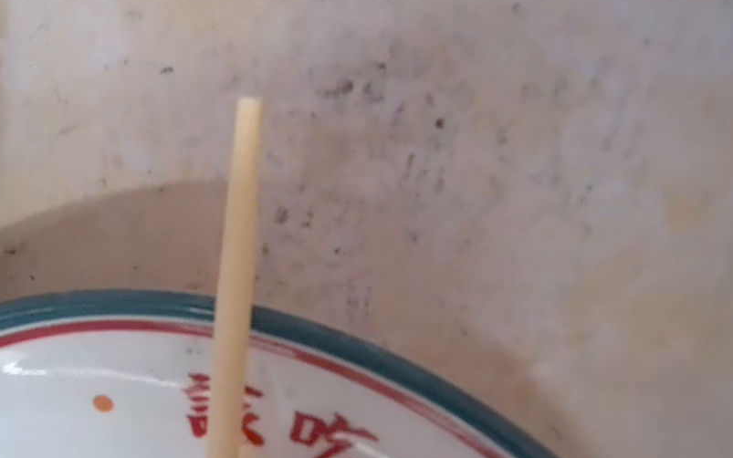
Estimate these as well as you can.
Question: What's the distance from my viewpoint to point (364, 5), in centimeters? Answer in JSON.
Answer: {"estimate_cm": 11.9}

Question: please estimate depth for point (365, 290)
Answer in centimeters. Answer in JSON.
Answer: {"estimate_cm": 11.6}

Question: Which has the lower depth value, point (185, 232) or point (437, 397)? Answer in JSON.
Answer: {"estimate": "point (437, 397)"}

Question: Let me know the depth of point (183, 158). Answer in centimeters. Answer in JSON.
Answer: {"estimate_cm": 11.6}

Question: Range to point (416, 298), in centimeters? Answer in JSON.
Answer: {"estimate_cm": 11.6}

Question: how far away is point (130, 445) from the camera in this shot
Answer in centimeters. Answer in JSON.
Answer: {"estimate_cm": 10.5}

